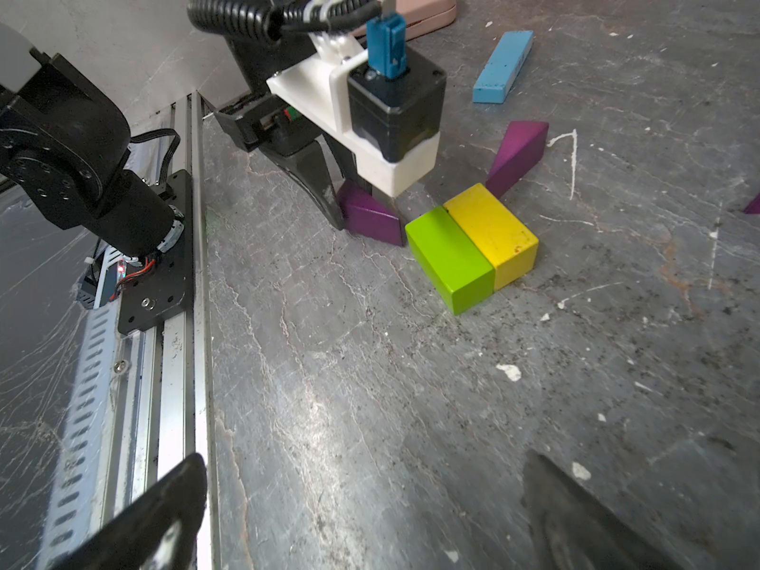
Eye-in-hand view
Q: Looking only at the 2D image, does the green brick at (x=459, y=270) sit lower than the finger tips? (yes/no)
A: No.
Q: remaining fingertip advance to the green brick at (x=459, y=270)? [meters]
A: Approx. 0.112 m.
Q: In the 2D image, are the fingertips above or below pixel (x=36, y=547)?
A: In the 2D image, the fingertips are above pixel (x=36, y=547).
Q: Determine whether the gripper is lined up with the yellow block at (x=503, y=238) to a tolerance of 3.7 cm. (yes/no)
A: no
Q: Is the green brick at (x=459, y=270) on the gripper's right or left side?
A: right
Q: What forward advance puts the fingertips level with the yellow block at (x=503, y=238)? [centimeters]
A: The yellow block at (x=503, y=238): 12.1 cm.
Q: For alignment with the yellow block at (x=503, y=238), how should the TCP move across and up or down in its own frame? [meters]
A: Move 0.077 m right and 0.026 m up.
